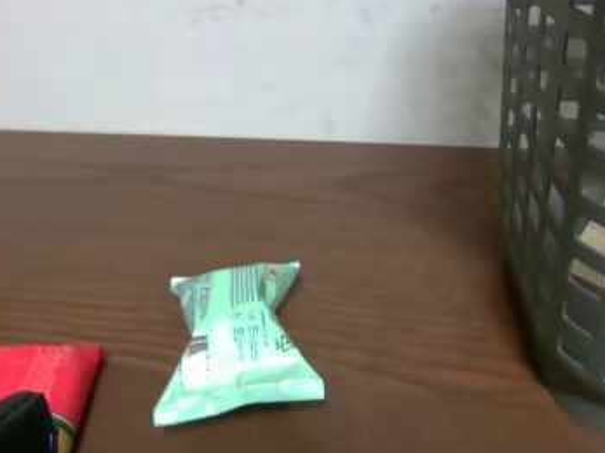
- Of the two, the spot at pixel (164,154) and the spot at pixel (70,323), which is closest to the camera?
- the spot at pixel (70,323)
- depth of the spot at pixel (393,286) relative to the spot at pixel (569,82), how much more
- roughly 175 mm
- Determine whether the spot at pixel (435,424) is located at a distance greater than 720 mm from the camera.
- no
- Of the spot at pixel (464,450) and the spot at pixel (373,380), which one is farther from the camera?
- the spot at pixel (373,380)
